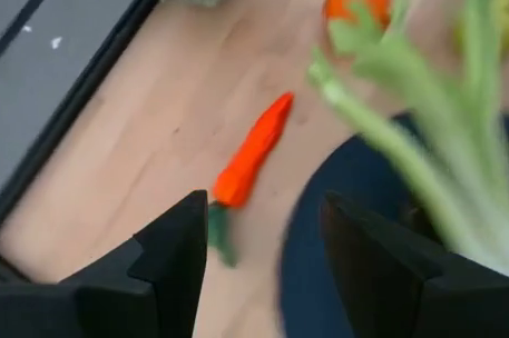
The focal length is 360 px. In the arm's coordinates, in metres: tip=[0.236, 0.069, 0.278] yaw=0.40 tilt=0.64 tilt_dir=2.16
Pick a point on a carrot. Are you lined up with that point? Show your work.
Carrot: at (252, 149)
Going straight down, the gripper lands at: (285, 232)
Offset right in the picture ≈ -0.033 m
Offset up in the picture ≈ 0.088 m
Picture right, in the arm's axes = (cos(yaw), sin(yaw)) = (cos(0.40), sin(0.40)) = (0.921, 0.389)
Picture up, in the arm's axes = (-sin(yaw), cos(yaw)) = (-0.389, 0.921)
Move = offset right × picture right + offset up × picture up = -0.033 × (0.921, 0.389) + 0.088 × (-0.389, 0.921) = (-0.065, 0.068) m
Goal = tip + move = (0.236, 0.069) + (-0.065, 0.068) = (0.171, 0.137) m
Length of the move = √((-0.065)² + 0.068²) = 0.094 m
Lined up (within 0.02 m)? 0.094 ≥ 0.02, so no
